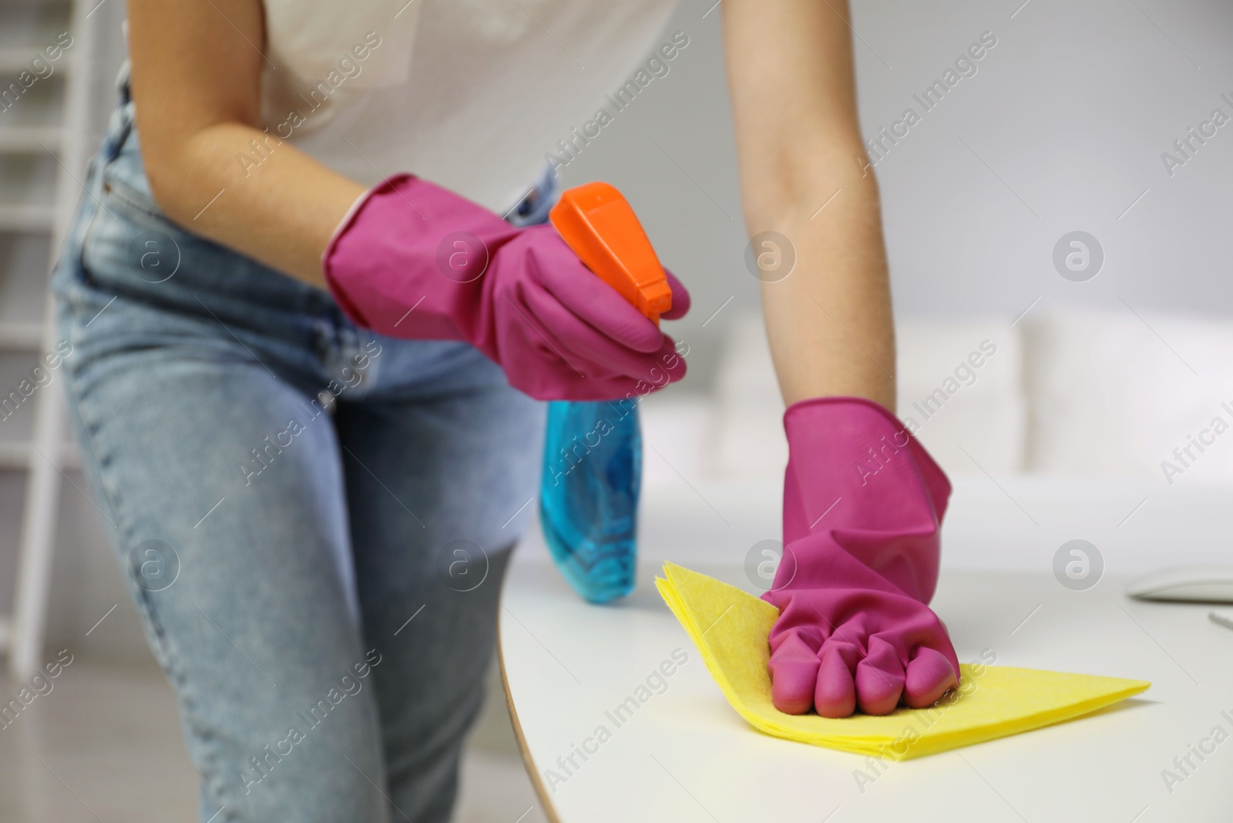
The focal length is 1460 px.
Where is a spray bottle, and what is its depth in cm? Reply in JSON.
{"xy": [599, 427], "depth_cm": 93.1}
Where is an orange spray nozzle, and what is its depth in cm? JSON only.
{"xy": [613, 246], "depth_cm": 77.6}
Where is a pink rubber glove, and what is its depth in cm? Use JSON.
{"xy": [495, 295], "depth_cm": 84.3}
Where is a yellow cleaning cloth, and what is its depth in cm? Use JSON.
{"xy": [891, 733], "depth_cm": 65.2}
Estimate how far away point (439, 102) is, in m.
1.022
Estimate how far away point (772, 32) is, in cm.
94.5
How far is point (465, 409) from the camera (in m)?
1.149
